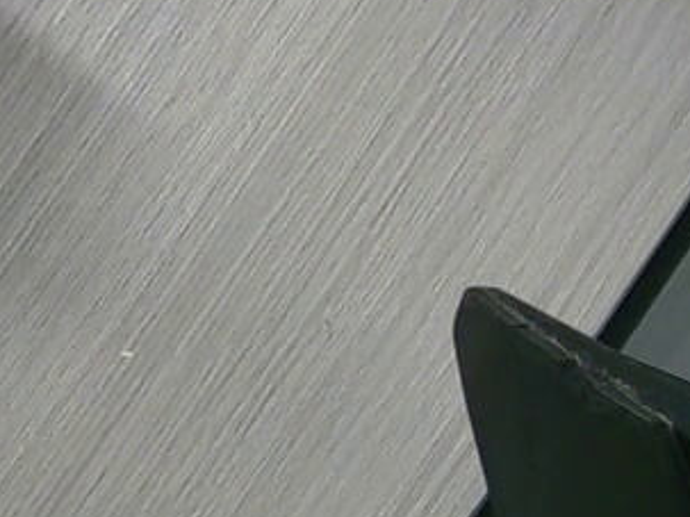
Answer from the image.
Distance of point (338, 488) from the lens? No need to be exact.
about 33 cm

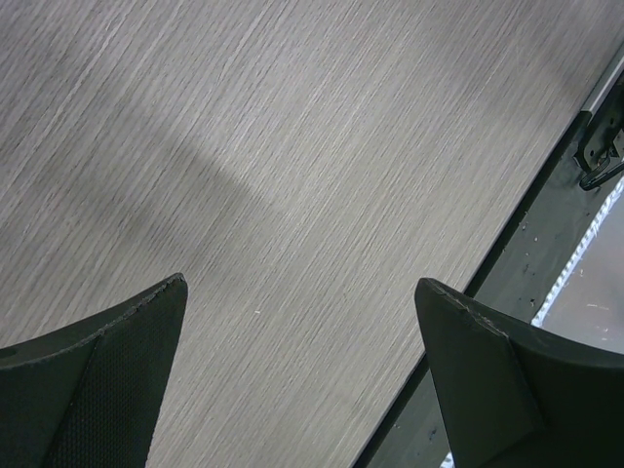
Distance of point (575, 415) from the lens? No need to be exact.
about 6 cm

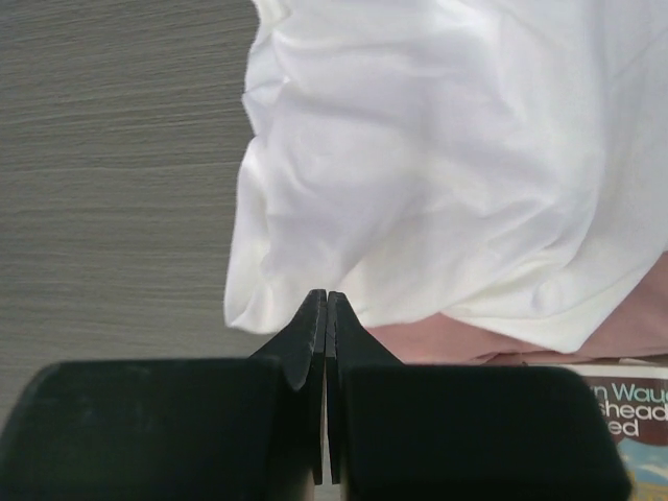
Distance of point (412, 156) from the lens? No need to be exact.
about 19 cm

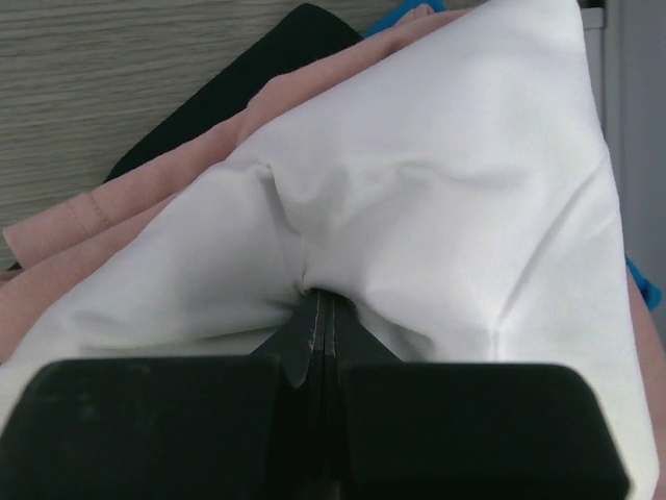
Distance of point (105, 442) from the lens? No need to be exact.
about 3 cm

